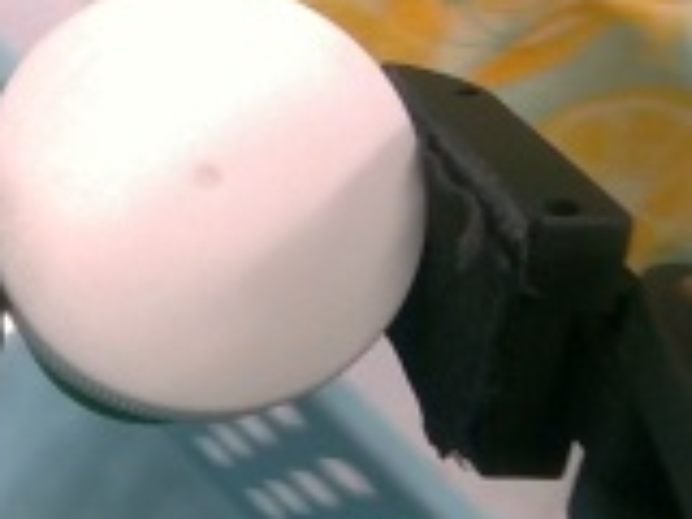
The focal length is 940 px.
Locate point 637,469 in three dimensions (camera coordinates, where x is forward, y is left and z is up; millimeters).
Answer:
(74, -20, -15)

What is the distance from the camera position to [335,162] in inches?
3.16

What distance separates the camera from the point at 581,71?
0.677 feet

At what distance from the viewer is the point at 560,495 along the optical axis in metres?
0.237

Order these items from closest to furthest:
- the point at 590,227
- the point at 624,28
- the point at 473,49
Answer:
the point at 590,227 < the point at 624,28 < the point at 473,49

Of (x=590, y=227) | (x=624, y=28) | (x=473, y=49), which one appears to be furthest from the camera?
(x=473, y=49)

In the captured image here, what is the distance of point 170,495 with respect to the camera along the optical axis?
0.683 ft

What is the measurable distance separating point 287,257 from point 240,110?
13 mm

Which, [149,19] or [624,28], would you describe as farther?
[624,28]

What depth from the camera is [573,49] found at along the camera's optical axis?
206 millimetres

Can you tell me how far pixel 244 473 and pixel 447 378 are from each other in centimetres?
11.5

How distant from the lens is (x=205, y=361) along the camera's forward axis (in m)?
0.076

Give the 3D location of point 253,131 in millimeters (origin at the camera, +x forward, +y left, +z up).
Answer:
(78, 8, 11)

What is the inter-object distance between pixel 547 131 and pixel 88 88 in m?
0.148

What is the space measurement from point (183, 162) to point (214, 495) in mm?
149

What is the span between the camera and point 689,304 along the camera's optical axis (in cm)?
7.5

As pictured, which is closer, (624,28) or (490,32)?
(624,28)

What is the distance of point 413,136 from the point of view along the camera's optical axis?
0.087 m

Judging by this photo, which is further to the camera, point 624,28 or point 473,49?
point 473,49

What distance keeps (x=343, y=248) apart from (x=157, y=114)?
0.019 m

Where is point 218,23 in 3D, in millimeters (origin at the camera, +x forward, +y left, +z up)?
(82, 11, 21)

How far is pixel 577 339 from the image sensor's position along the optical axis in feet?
0.256

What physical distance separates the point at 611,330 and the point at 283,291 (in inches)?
0.98
